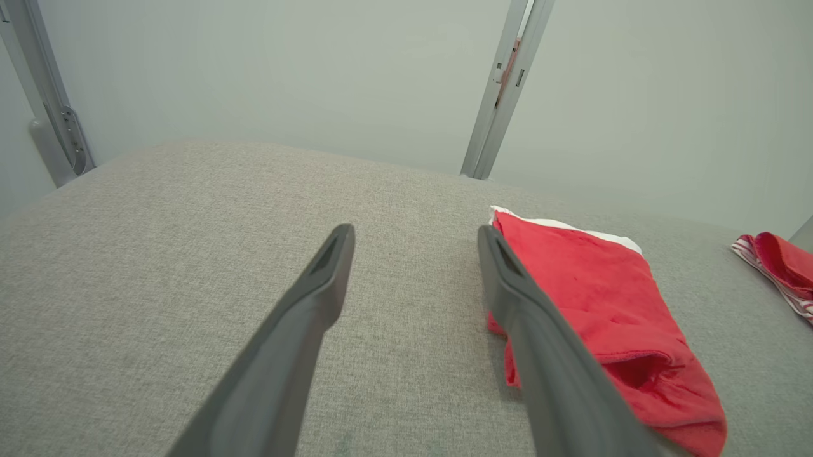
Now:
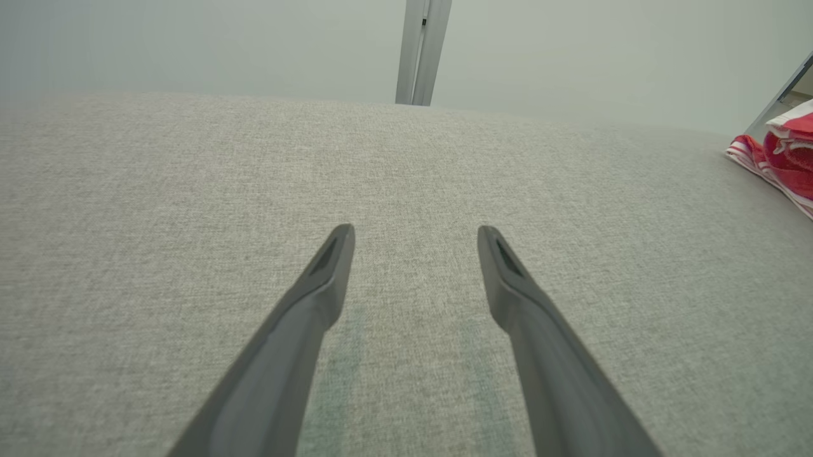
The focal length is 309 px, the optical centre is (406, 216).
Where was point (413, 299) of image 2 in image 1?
[473, 290]
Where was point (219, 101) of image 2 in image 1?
[357, 161]
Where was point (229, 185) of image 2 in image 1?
[373, 214]
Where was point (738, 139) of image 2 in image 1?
[742, 238]
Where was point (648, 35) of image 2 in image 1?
[688, 140]
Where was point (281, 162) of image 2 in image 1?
[399, 205]
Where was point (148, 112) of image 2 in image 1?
[318, 162]
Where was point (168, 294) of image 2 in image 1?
[353, 262]
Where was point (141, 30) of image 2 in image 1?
[290, 96]
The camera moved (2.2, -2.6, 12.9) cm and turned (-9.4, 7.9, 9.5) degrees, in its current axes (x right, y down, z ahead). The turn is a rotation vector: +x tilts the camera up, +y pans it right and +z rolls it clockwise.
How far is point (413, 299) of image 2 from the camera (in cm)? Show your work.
Same point in image 1: (473, 290)
Lens distortion: small
Corrected for the turn = (473, 290) rotated by (9.4, -7.9, -9.5) degrees = (435, 229)
Parallax in y = 229 - 299 = -70 px
Pixels from centre = 229 - 216 = 13 px
Depth = (focal length · move down - pixels from centre · move ahead) / parallax = (309 · (-2.6) - 13 · 12.9) / (-70) = (-803.4 - 167.7) / (-70) = -971.1 / (-70) = 13.9 cm
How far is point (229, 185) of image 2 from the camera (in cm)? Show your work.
Same point in image 1: (373, 214)
Lens distortion: small
Corrected for the turn = (373, 214) rotated by (9.4, -7.9, -9.5) degrees = (324, 172)
Parallax in x = 324 - 229 = 95 px
Pixels from centre = 324 - 406 = -82 px
Depth = (focal length · move right - pixels from centre · move ahead) / parallax = (309 · 2.2 - (-82) · 12.9) / 95 = (679.8 - (-1057.8)) / 95 = 1737.6 / 95 = 18.3 cm
